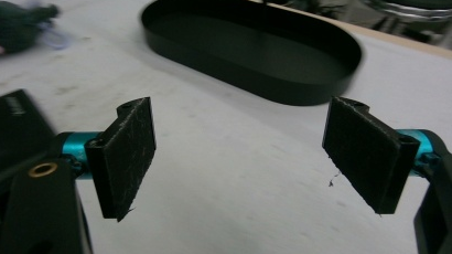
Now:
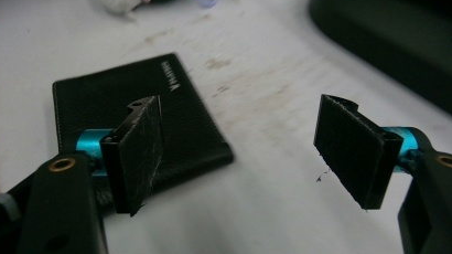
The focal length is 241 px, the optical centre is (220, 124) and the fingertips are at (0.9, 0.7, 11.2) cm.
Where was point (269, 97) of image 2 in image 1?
[109, 104]
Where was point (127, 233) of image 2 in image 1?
out of view
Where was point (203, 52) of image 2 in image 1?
[53, 83]
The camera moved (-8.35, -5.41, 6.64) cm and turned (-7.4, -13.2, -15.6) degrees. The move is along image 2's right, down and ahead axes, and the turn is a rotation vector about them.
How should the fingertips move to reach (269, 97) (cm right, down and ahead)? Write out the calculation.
Match in image 1: (109, 104)
Lens distortion: small
Corrected for the turn = (109, 104) rotated by (7.4, 13.2, 15.6) degrees = (181, 54)
Shift in x = 181 - 269 = -88 px
Pixels from centre = 181 - 220 = -39 px
Depth = (focal length * move right - pixels from centre * move ahead) / shift = (241 * (-8.35) - (-39) * 6.64) / (-88) = (-2012.35 - (-258.96)) / (-88) = -1753.39 / (-88) = 19.9 cm
Right of the camera = (x - centre x) * depth / focal length = (269 - 220) * 19.9 / 241 = 4.0 cm
Down from the camera = (y - centre y) * depth / focal length = (97 - 124) * 19.9 / 241 = -2.2 cm
From the fingertips = (right, down, depth) - fingertips = (4.0, -2.2, 19.9) - (0.9, 0.7, 11.2) = (3.1, -2.9, 8.7) cm
Is that point where the fingertips would close? no
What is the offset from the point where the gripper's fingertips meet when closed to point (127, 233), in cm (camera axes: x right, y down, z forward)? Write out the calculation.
Match in image 1: out of view, so can't triangulate
Estimated depth ≈ 13.3 cm
Right of the camera = (x - centre x) * depth / focal length = (127 - 220) * 13.3 / 241 = -5.1 cm
Down from the camera = (y - centre y) * depth / focal length = (233 - 124) * 13.3 / 241 = 6.0 cm
From the fingertips = (right, down, depth) - fingertips = (-5.1, 6.0, 13.3) - (0.9, 0.7, 11.2) = (-6.0, 5.3, 2.1) cm
Is that point where the fingertips would close? no
